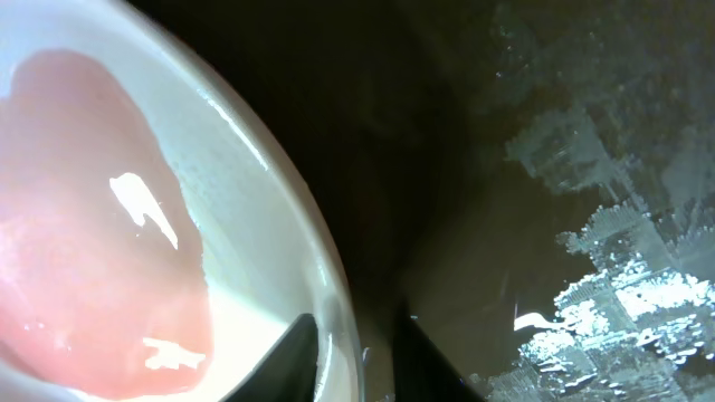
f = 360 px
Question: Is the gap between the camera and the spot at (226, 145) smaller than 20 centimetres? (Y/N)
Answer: Y

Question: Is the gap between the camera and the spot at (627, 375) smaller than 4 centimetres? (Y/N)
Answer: N

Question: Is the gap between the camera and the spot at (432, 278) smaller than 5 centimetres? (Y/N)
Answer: N

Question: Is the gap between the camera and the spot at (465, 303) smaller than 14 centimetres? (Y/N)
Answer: Y

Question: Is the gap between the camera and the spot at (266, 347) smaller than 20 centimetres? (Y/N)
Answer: Y

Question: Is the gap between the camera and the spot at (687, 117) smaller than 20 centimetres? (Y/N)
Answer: Y

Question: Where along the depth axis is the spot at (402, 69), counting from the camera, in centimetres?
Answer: 7.2

